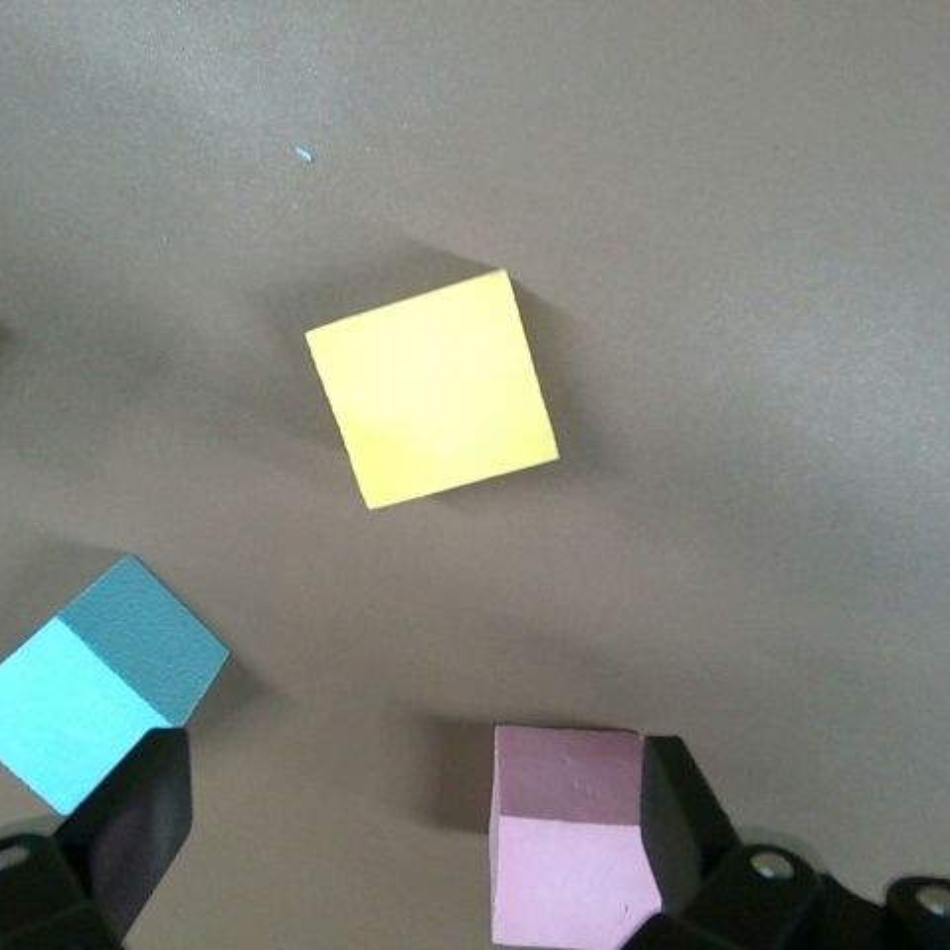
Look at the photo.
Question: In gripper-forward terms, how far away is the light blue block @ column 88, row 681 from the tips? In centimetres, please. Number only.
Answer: 10.3

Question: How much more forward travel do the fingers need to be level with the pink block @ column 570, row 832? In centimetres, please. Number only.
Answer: 10.9

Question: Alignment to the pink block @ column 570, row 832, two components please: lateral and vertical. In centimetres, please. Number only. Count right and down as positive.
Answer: 4.9, 7.5

